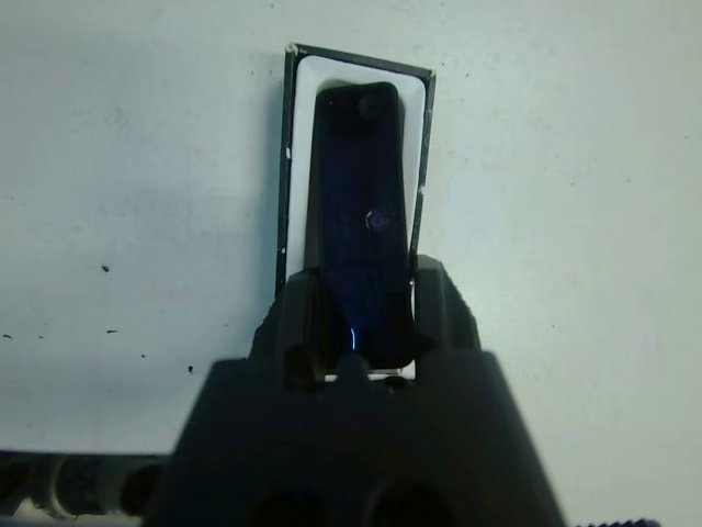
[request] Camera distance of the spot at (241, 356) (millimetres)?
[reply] Maybe 134 millimetres.
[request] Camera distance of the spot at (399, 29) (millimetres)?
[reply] Maybe 124 millimetres.
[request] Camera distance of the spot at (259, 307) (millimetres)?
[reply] Maybe 132 millimetres.
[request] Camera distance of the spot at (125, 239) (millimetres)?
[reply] Maybe 118 millimetres.
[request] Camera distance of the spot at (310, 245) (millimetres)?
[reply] Maybe 110 millimetres.
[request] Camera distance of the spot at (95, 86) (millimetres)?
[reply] Maybe 108 millimetres.
